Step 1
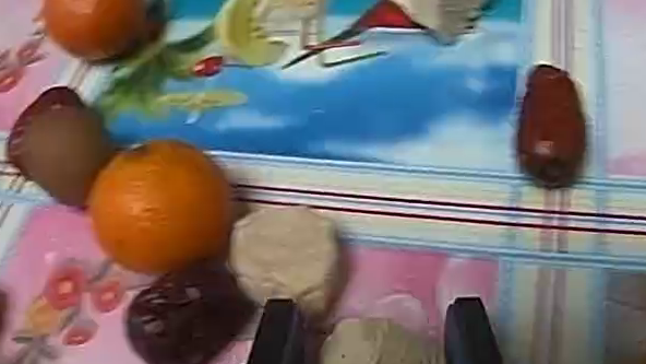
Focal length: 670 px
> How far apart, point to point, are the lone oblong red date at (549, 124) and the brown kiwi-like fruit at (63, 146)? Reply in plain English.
Roughly 11.4 centimeters.
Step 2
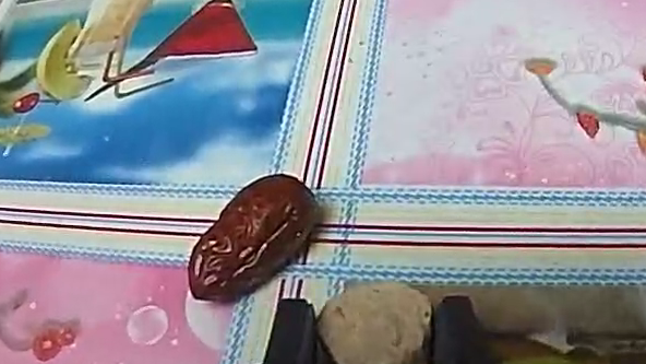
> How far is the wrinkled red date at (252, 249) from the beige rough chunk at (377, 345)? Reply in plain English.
Roughly 3.5 centimeters in a straight line.
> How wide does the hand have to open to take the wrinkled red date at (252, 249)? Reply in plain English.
Something like 1.8 centimeters.
